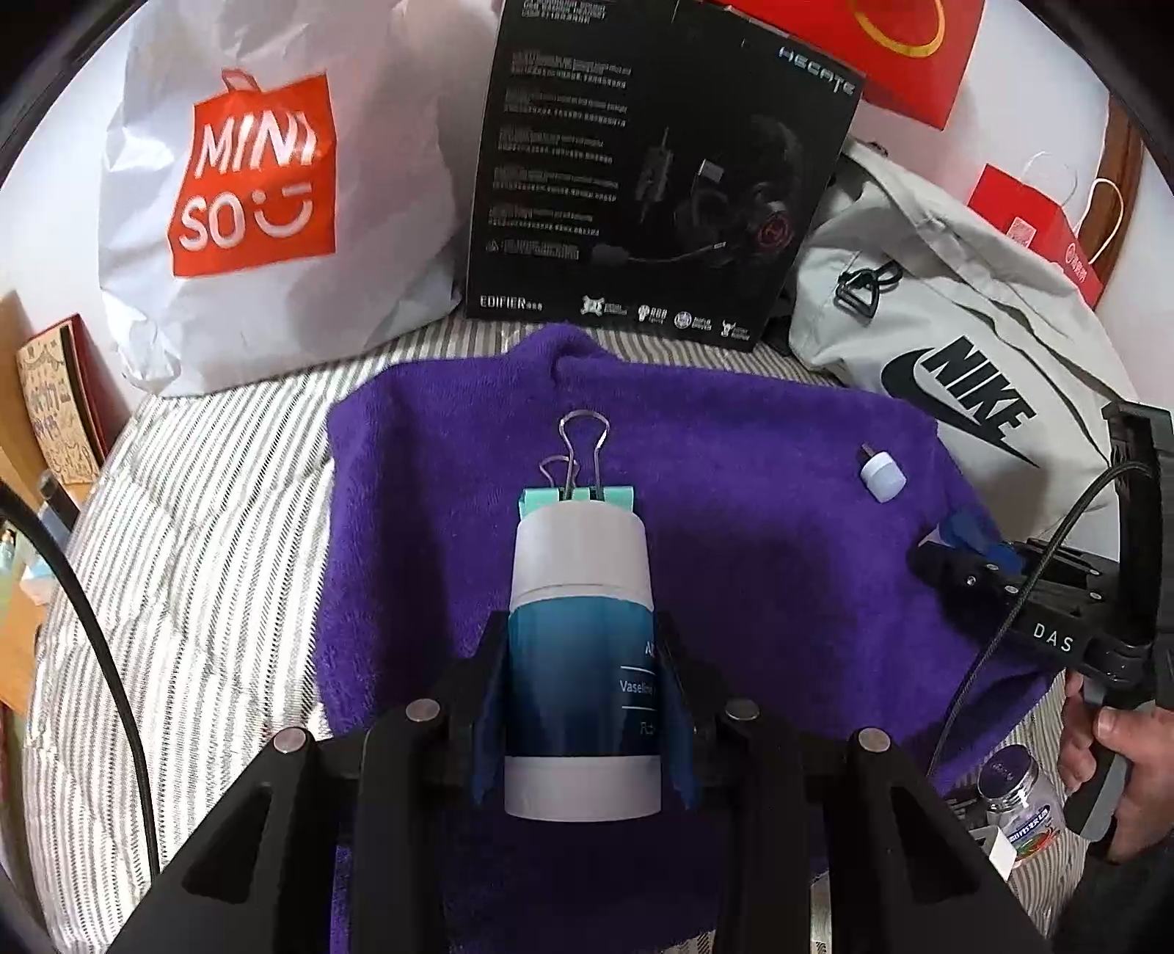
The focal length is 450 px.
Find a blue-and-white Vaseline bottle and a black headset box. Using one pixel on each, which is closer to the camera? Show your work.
Blue-and-white Vaseline bottle: pixel (585, 693), depth: about 8.5 cm
Black headset box: pixel (662, 144), depth: about 18.2 cm
Depths: 8.5 < 18.2
Answer: blue-and-white Vaseline bottle
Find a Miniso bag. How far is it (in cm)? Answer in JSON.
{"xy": [279, 216], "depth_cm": 12.2}
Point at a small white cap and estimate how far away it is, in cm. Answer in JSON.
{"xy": [882, 475], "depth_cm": 21.5}
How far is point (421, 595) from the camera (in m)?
0.141
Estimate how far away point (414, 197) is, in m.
0.172
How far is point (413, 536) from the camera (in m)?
0.150
